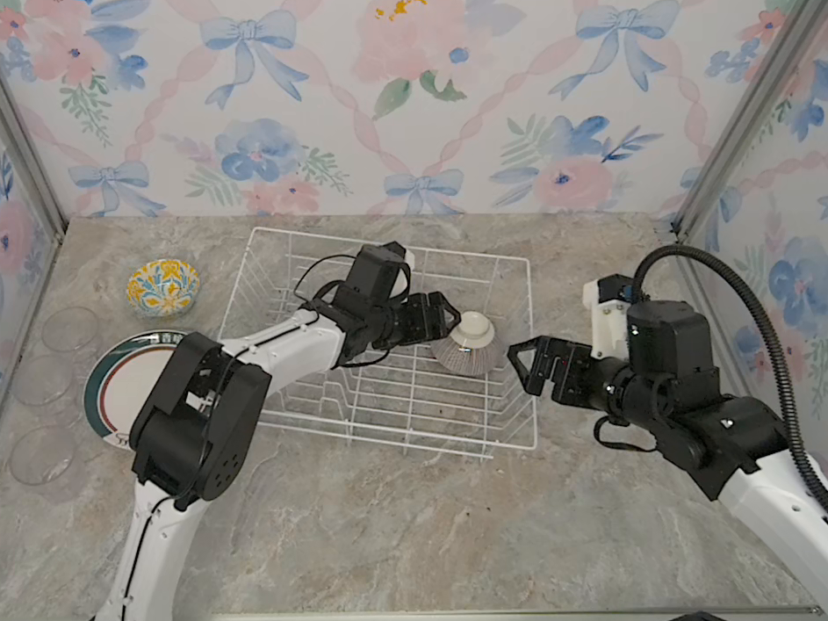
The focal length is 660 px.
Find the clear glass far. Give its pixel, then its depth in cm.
(68, 330), 106.3 cm
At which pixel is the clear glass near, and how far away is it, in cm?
(378, 432), 87.2 cm
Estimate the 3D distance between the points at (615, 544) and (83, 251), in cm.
98.1
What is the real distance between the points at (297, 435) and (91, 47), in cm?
66.1
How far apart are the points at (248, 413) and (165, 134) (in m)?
0.69
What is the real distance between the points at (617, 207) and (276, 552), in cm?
87.4
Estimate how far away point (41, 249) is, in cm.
122.5
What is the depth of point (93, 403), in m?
0.94
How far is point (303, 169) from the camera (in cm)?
117.1
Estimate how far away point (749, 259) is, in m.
1.08
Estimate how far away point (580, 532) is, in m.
0.88
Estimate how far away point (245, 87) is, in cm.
104.6
